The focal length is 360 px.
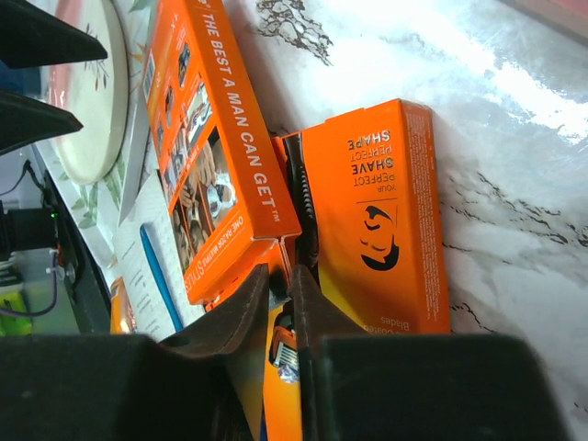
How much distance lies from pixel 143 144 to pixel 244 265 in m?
0.216

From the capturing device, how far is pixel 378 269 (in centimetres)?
14.1

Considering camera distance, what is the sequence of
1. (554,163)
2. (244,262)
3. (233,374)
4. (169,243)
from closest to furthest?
(233,374)
(554,163)
(244,262)
(169,243)

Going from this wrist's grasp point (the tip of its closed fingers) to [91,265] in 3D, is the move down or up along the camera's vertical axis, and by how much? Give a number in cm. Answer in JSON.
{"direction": "down", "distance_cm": 3.8}

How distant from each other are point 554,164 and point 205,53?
0.512ft

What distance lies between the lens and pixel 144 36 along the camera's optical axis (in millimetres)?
301

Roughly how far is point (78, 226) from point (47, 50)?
260mm

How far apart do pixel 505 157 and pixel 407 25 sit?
68mm

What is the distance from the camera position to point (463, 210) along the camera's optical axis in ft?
0.460

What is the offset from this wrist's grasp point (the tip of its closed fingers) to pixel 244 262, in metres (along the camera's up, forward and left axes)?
(0.002, 0.012, 0.017)

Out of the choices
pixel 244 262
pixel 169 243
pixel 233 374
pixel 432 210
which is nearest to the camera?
pixel 233 374

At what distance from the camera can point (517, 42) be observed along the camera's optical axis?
0.122 m

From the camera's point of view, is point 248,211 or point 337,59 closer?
point 248,211

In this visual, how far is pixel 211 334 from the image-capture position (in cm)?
7.6

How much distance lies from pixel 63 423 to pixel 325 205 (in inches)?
5.26

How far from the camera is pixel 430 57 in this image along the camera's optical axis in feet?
0.469

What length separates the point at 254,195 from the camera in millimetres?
150

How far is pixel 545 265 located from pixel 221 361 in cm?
11.9

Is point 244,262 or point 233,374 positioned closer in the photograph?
point 233,374

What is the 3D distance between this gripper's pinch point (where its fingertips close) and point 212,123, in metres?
0.075

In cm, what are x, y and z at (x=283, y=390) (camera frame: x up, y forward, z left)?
(-8.9, 19.0, 0.7)

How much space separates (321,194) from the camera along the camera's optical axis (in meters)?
0.158

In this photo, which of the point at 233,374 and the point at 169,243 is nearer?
the point at 233,374

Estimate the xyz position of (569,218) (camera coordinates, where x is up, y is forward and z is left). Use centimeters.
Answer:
(0.1, 11.7, -9.0)

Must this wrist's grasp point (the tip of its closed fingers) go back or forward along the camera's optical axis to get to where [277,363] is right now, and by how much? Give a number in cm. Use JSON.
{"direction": "forward", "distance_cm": 4.1}

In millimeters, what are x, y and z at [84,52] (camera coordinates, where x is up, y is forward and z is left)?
(113, 238, 142)

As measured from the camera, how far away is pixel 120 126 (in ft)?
1.106
